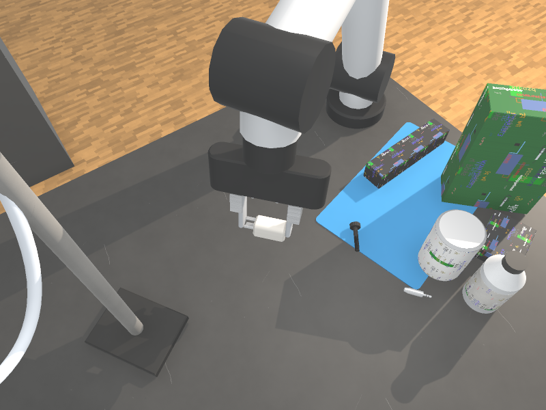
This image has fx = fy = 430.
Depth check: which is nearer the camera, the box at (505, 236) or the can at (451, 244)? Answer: The can
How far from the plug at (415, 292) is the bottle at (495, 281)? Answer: About 12.3 cm
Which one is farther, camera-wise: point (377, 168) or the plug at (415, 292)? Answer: Point (377, 168)
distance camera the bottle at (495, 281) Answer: About 60.5 cm
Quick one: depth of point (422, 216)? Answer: About 77.6 cm
